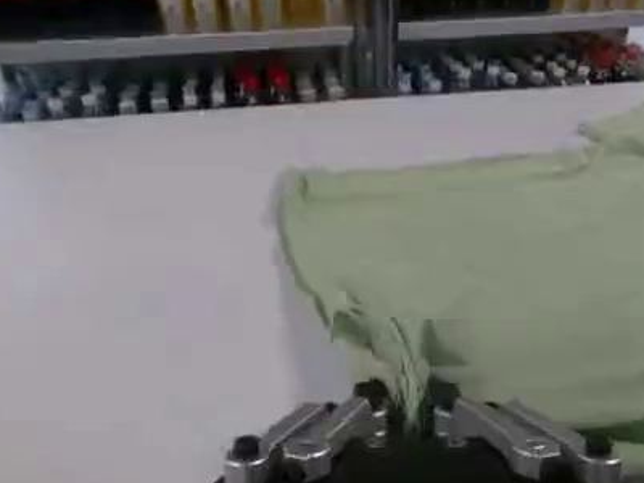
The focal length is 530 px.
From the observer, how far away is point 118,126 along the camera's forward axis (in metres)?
0.605

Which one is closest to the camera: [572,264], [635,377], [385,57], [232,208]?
[635,377]

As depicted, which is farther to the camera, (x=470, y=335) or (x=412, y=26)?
(x=412, y=26)

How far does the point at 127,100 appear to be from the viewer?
4.368ft

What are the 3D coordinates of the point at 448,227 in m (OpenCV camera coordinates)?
(0.098, -0.010, 0.404)

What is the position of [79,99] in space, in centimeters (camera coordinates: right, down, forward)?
(-56.1, -33.1, 130.7)

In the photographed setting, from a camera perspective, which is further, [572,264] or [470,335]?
[572,264]

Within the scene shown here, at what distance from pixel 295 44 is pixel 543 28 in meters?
0.642

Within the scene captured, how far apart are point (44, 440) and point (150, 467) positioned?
0.191 ft

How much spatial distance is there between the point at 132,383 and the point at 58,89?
1.273 meters

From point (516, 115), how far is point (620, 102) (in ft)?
0.496

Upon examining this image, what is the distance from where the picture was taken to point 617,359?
26.7cm

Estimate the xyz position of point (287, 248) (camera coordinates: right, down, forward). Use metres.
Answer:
(-0.024, 0.005, 0.386)

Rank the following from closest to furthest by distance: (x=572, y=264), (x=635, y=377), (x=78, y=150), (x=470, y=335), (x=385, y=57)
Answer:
(x=635, y=377) → (x=470, y=335) → (x=572, y=264) → (x=78, y=150) → (x=385, y=57)

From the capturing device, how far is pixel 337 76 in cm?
143.8

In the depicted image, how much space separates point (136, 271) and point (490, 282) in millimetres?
242

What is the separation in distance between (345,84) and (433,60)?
12.35 inches

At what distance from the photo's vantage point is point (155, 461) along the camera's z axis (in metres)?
0.253

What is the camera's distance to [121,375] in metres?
0.299

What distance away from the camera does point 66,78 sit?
4.716 feet

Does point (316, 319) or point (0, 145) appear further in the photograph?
point (0, 145)

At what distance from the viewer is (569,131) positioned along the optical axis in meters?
0.563

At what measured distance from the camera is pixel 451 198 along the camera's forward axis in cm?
44.0
